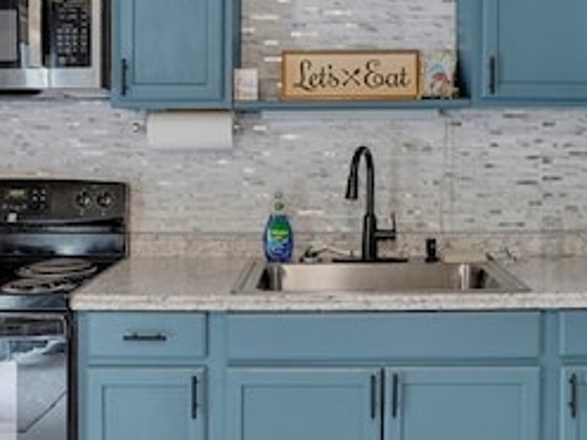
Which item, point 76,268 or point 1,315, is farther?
point 76,268

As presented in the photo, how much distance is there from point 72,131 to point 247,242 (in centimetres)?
77

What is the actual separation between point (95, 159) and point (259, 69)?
0.69 meters

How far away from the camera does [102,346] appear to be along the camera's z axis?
245 cm

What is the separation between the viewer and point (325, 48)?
2.99m

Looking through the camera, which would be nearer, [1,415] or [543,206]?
[1,415]

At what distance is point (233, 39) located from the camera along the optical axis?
9.02ft

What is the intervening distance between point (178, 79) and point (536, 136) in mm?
1335

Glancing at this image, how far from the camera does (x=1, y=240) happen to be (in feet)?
10.00

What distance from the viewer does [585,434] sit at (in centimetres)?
245

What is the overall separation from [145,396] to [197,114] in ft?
3.18

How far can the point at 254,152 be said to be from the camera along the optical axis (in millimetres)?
3052

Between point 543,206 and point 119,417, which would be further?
point 543,206

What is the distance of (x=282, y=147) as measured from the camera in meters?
3.05

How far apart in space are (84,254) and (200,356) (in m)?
0.82

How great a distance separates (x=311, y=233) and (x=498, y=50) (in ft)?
3.13

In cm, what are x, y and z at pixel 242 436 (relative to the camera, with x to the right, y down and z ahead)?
(-14, 62, 247)

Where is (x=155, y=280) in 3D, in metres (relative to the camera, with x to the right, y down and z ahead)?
(-0.43, 0.18, 2.64)

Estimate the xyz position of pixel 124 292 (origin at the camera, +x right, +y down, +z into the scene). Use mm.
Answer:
(-489, 202, 2446)

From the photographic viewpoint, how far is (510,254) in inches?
120

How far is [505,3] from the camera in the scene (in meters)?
2.68
